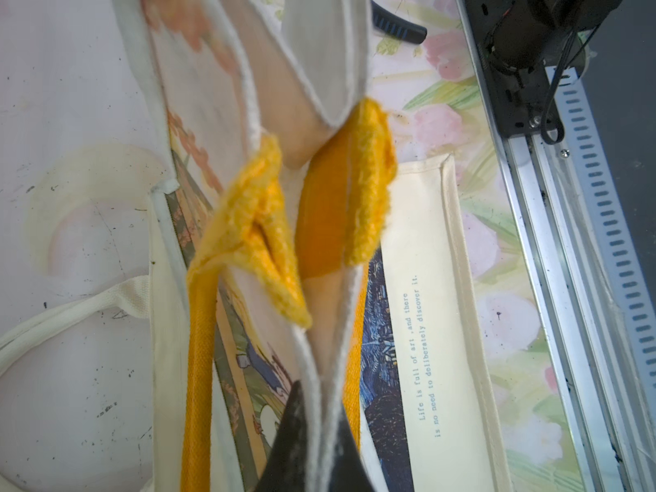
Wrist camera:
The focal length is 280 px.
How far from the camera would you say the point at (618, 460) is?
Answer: The point at (618, 460) sits about 30.4 centimetres away.
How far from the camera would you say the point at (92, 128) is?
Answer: The point at (92, 128) sits about 28.3 centimetres away.
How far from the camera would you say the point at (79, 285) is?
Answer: The point at (79, 285) sits about 26.3 centimetres away.
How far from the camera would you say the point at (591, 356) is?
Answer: The point at (591, 356) sits about 31.7 centimetres away.
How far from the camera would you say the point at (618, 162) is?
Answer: The point at (618, 162) sits about 34.8 centimetres away.
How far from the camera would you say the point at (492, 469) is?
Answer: The point at (492, 469) sits about 27.1 centimetres away.
